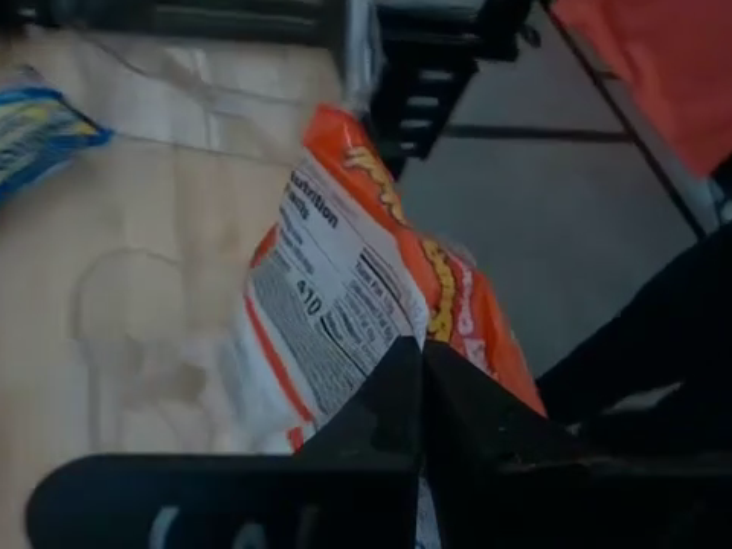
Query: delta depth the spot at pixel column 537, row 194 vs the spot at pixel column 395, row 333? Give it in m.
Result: 1.54 m.
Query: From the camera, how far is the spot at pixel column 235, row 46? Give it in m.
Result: 0.58 m.
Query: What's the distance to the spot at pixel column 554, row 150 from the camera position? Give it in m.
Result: 1.82 m.
